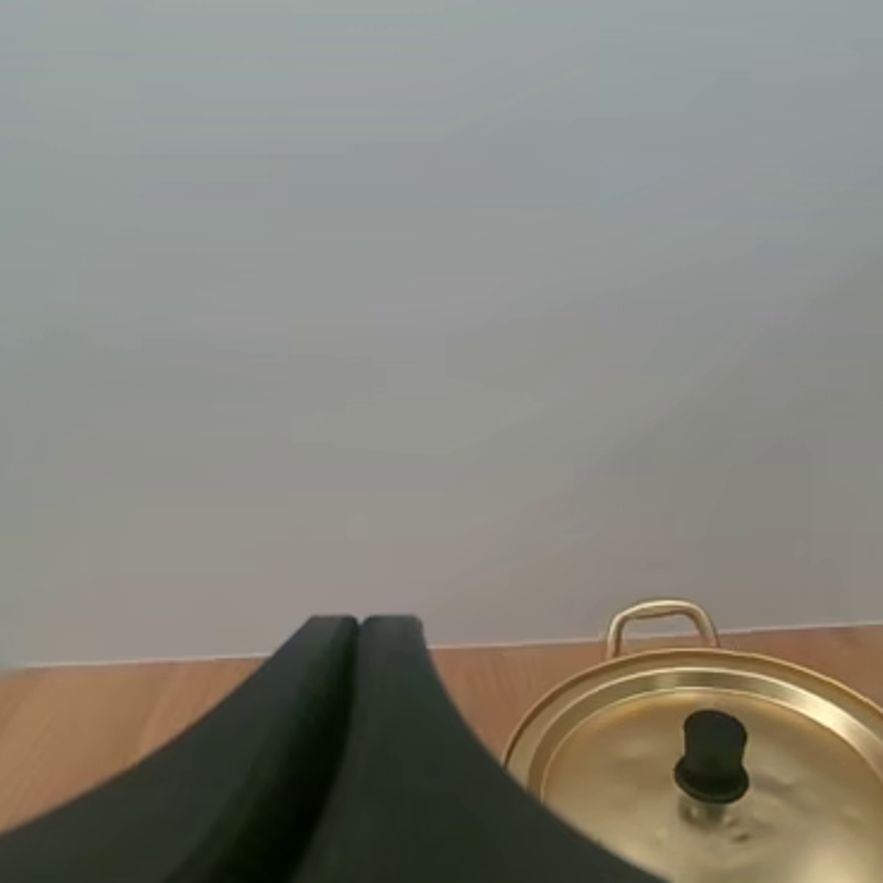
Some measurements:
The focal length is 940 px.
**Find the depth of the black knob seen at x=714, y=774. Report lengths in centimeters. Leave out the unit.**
34.4

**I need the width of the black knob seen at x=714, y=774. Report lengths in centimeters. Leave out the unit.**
2.2

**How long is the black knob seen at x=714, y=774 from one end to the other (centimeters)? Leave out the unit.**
3.3

